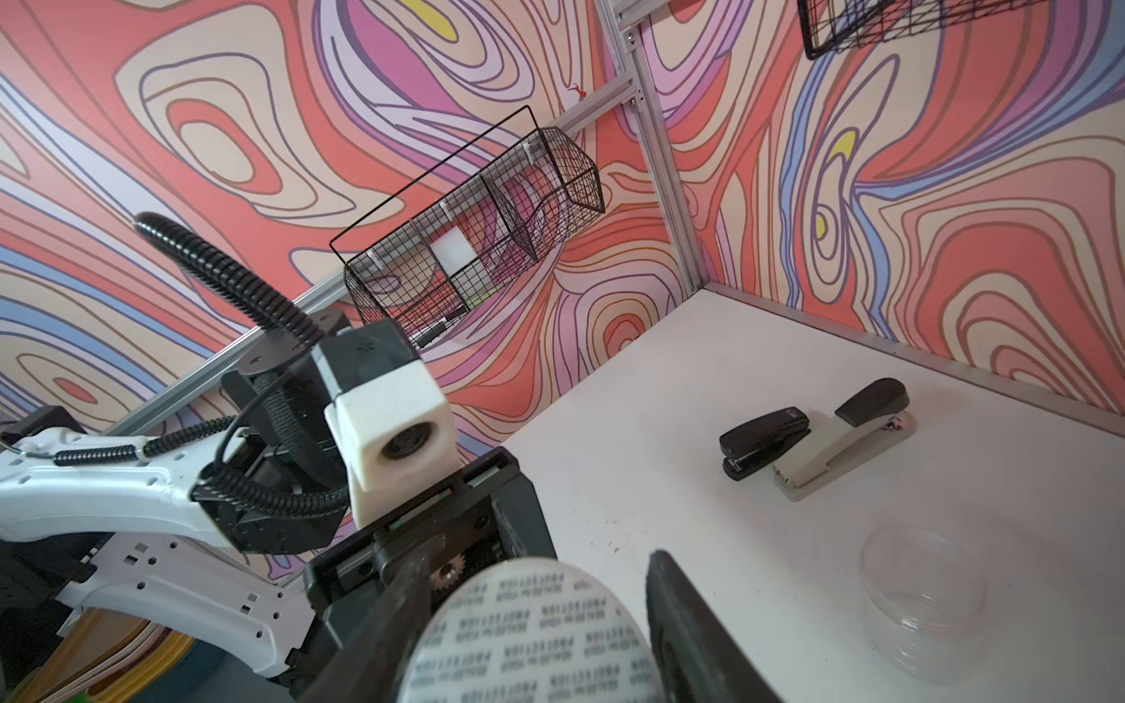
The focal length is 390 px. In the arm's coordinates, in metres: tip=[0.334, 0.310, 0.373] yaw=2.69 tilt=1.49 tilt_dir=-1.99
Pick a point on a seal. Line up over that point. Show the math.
Seal: pixel (525, 634)
Where the gripper would land: (546, 575)
Offset right in the image ≈ -0.002 m
Offset up in the image ≈ -0.014 m
Image right, in the arm's axes = (cos(yaw), sin(yaw)) = (cos(2.69), sin(2.69)) = (-0.900, 0.436)
Image up, in the arm's axes = (-sin(yaw), cos(yaw)) = (-0.436, -0.900)
Move = offset right × image right + offset up × image up = -0.002 × (-0.900, 0.436) + (-0.014) × (-0.436, -0.900) = (0.008, 0.012) m
Target = tip + move = (0.334, 0.310) + (0.008, 0.012) = (0.342, 0.322) m
Distance to move = √(0.008² + 0.012²) = 0.014 m
Already lined up (within 0.02 m)? 0.014 < 0.02, so yes
